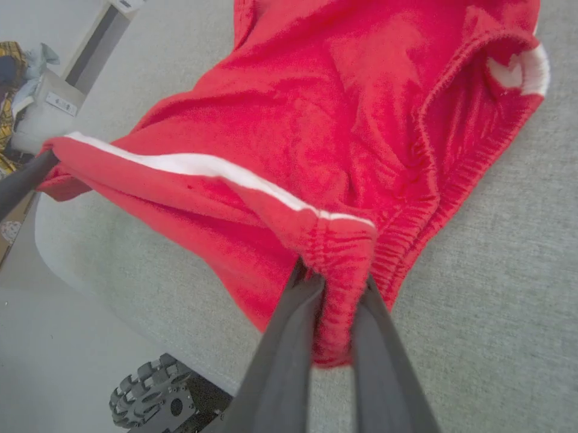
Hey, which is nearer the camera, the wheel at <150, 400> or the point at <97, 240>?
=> point at <97, 240>
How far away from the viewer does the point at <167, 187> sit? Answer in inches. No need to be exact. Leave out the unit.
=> 7
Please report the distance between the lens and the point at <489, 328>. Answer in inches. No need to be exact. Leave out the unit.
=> 5
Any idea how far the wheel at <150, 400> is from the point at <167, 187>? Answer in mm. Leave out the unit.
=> 482
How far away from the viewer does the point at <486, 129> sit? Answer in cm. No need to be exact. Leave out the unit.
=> 14
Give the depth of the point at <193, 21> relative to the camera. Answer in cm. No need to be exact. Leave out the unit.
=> 33
